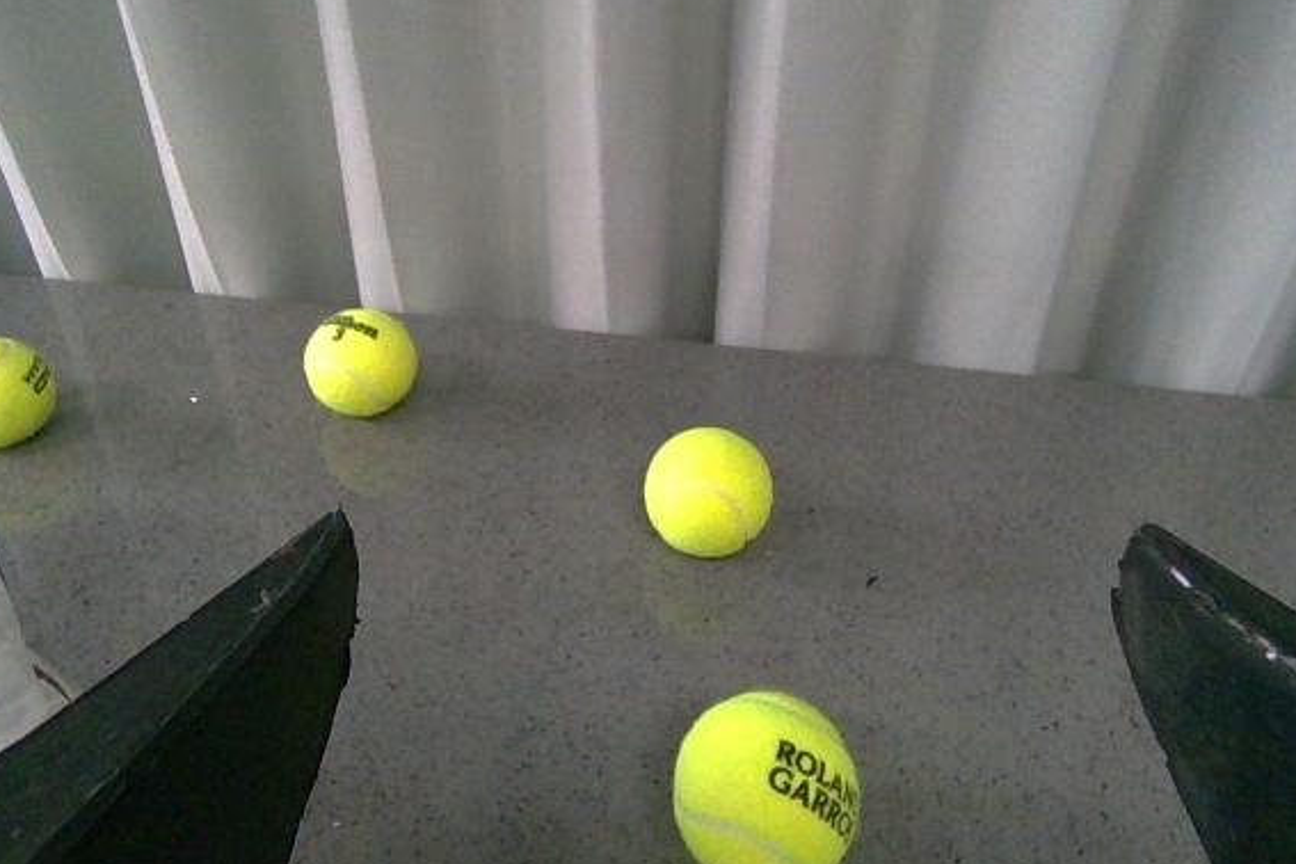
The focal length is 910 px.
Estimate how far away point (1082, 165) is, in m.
0.571
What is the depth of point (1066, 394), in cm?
62.7
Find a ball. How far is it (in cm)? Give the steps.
Location: (764, 782)
Edge pixels: (673, 784), (858, 784)
Size in the image = 858 − 673 = 185 px
Physical size ≈ 6.4 cm
Distance from the camera = focal length × physical size / size in the image = 910 × 6.4 / 185 = 31.5 cm
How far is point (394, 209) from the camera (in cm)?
65.7
